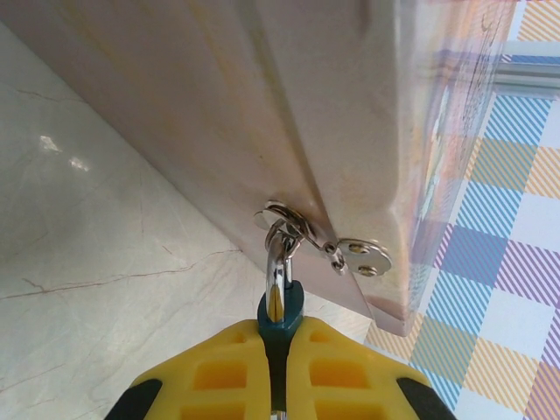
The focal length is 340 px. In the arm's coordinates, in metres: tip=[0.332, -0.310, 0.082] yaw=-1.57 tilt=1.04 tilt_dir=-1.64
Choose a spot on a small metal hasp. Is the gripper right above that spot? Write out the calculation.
Small metal hasp: pixel (302, 230)
Spot straight below the gripper: (128, 270)
Gap right in the picture ≈ 0.009 m
Gap up in the picture ≈ 0.031 m
Picture right, in the arm's axes = (cos(yaw), sin(yaw)) = (cos(-1.57), sin(-1.57)) = (0.001, -1.000)
Picture up, in the arm's axes = (-sin(yaw), cos(yaw)) = (1.000, 0.001)
Move = gap right × picture right + gap up × picture up = 0.009 × (0.001, -1.000) + 0.031 × (1.000, 0.001) = (0.031, -0.009) m
New position = tip + move = (0.332, -0.310) + (0.031, -0.009) = (0.363, -0.319) m
Length of the move = √(0.031² + (-0.009)²) = 0.032 m
Lined up (within 0.02 m)? 0.032 ≥ 0.02, so no
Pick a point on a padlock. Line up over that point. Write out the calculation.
Padlock: pixel (280, 317)
Spot straight below the gripper: (128, 270)
Gap right in the picture ≈ -0.004 m
Gap up in the picture ≈ 0.014 m (as if seen from straight overhead; perspective puts the point's pixel below the landing spot)
Picture right, in the arm's axes = (cos(yaw), sin(yaw)) = (cos(-1.57), sin(-1.57)) = (0.001, -1.000)
Picture up, in the arm's axes = (-sin(yaw), cos(yaw)) = (1.000, 0.001)
Move = gap right × picture right + gap up × picture up = -0.004 × (0.001, -1.000) + 0.014 × (1.000, 0.001) = (0.014, 0.004) m
New position = tip + move = (0.332, -0.310) + (0.014, 0.004) = (0.346, -0.306) m
Length of the move = √(0.014² + 0.004²) = 0.015 m
Already lined up (within 0.02 m)? 0.015 < 0.02, so yes
